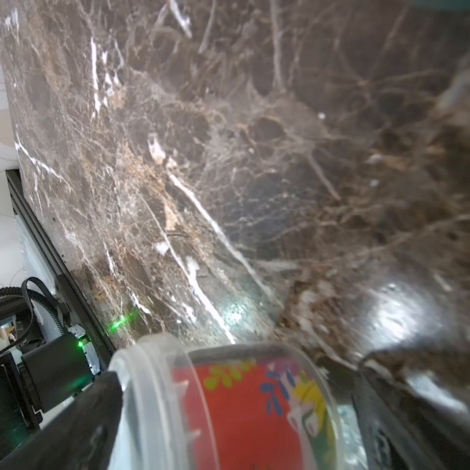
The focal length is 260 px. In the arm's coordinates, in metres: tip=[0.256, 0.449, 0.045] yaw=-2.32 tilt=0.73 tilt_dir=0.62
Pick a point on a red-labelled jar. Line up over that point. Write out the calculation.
Red-labelled jar: at (241, 415)
Where the gripper would land: (239, 383)
Gap right in the image ≈ 0.010 m
Gap up in the image ≈ 0.002 m
Image right, in the arm's axes = (cos(yaw), sin(yaw)) = (cos(-2.32), sin(-2.32)) = (-0.681, -0.732)
Image up, in the arm's axes = (-sin(yaw), cos(yaw)) = (0.732, -0.681)
Move = gap right × image right + gap up × image up = 0.010 × (-0.681, -0.732) + 0.002 × (0.732, -0.681) = (-0.005, -0.009) m
Goal = tip + move = (0.256, 0.449) + (-0.005, -0.009) = (0.251, 0.440) m
Distance to move = √((-0.005)² + (-0.009)²) = 0.010 m
Lined up already (within 0.02 m)? 0.010 < 0.02, so yes
